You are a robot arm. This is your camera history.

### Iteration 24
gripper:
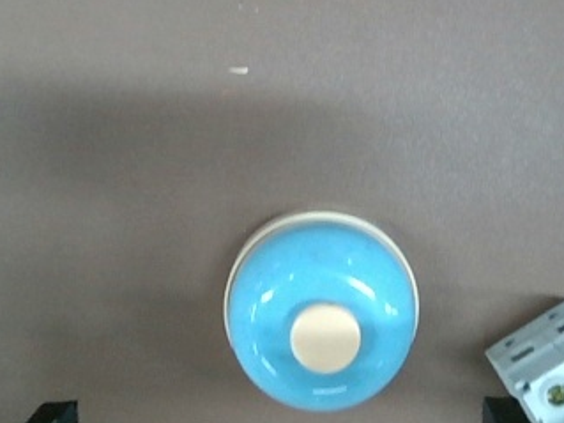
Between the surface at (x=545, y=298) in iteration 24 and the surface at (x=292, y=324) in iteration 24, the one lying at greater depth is the surface at (x=545, y=298) in iteration 24.

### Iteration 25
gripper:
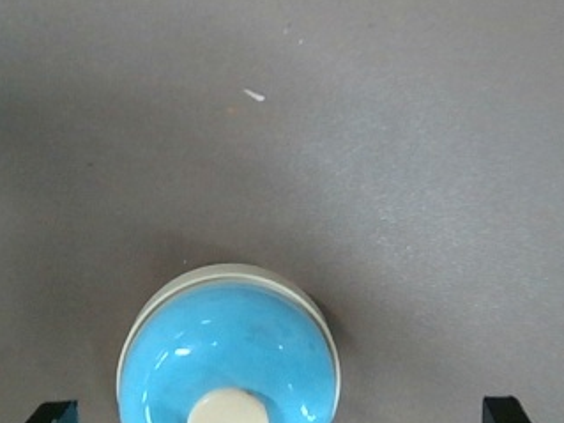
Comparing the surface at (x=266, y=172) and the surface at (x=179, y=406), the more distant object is the surface at (x=266, y=172).

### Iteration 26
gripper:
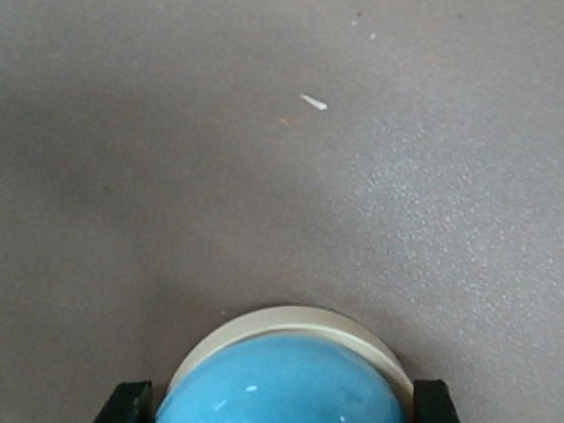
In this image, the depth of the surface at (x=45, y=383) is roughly 6.4 in.
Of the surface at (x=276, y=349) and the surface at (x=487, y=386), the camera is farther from the surface at (x=487, y=386).
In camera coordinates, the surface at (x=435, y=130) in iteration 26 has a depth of 6.3 in.

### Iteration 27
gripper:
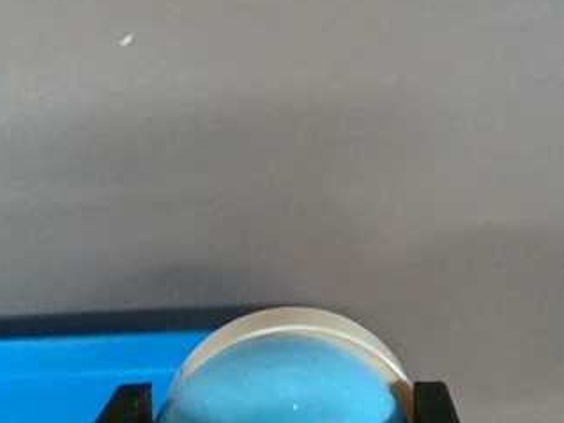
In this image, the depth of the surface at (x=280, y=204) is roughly 10.0 in.
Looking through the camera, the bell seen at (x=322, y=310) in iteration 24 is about 7.7 in away.

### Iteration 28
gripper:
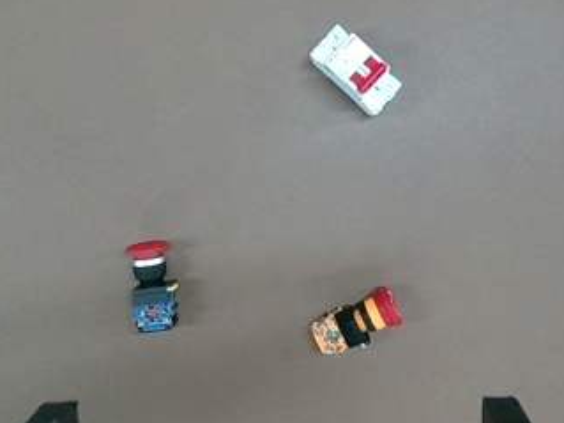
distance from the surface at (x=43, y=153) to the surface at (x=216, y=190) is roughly 6.5 in
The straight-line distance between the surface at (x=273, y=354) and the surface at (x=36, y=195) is 10.4 in.
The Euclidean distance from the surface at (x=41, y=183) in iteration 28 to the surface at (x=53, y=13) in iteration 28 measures 6.2 in.
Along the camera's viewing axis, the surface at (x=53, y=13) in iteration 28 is 25.1 in out.
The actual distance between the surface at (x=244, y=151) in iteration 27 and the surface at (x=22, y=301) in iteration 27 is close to 4.3 in.
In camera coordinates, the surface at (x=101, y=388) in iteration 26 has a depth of 6.4 in.
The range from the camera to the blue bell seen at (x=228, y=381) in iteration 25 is 6.8 in.
